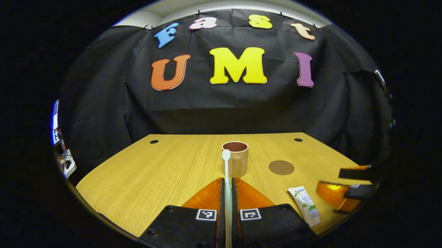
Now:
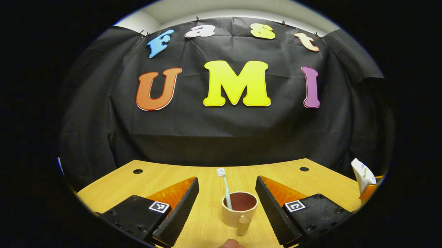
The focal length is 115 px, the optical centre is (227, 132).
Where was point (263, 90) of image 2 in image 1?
[260, 70]
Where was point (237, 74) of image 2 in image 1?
[238, 58]
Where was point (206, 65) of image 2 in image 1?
[211, 51]
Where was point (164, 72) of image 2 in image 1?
[175, 59]
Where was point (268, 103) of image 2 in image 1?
[265, 81]
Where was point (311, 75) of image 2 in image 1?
[304, 59]
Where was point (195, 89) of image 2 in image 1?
[202, 71]
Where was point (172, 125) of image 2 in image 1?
[184, 101]
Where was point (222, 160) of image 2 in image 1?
[226, 128]
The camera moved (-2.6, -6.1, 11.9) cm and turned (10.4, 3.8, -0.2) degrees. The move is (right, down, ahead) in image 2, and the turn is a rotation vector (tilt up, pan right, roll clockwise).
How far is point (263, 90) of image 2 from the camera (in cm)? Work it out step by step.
Match in image 1: (260, 70)
Lens distortion: too large to triangulate
Estimated depth ≈ 54.0 cm
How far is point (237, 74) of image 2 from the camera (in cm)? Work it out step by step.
Match in image 1: (238, 58)
Lens distortion: too large to triangulate
Estimated depth ≈ 53.3 cm
